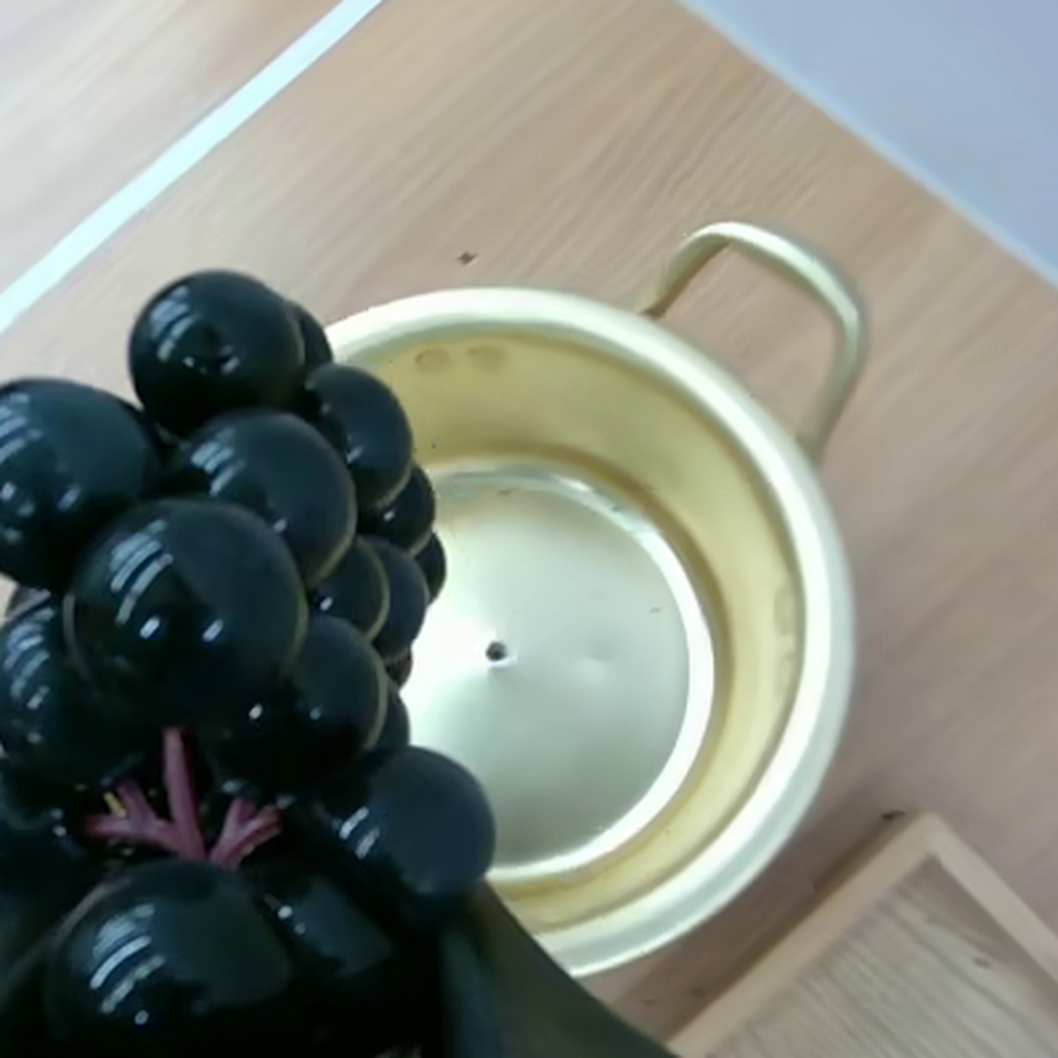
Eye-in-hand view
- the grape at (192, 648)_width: 2.1 cm
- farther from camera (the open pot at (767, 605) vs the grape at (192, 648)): the open pot
